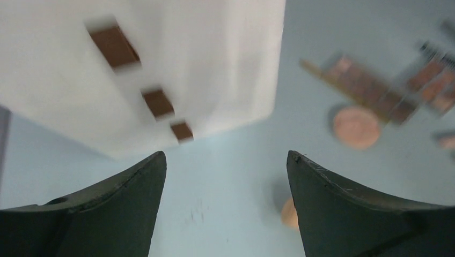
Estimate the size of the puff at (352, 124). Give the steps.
True size ~ 6.1 cm
Edge pixels: (334, 118), (379, 135)
Size in pixels = sqrt((379 - 334)**2 + (135 - 118)**2) = 48 px
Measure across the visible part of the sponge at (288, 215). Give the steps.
True size ~ 3.1 cm
Edge pixels: (287, 199), (290, 227)
Size in pixels = sqrt((290 - 287)**2 + (227 - 199)**2) = 28 px
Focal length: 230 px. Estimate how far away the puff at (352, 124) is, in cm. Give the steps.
Distance = focal length * true size / size in pixels = 230 * 6.1 / 48 = 29.2 cm
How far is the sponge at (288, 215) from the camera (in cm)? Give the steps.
Distance = focal length * true size / size in pixels = 230 * 3.1 / 28 = 25.5 cm
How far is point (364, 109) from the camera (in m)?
0.316
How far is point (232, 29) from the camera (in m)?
0.181
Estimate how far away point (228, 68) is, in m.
0.222
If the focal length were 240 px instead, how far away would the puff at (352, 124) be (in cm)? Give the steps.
Distance = focal length * true size / size in pixels = 240 * 6.1 / 48 = 30.5 cm
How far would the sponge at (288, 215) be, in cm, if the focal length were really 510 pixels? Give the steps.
Distance = focal length * true size / size in pixels = 510 * 3.1 / 28 = 56.5 cm
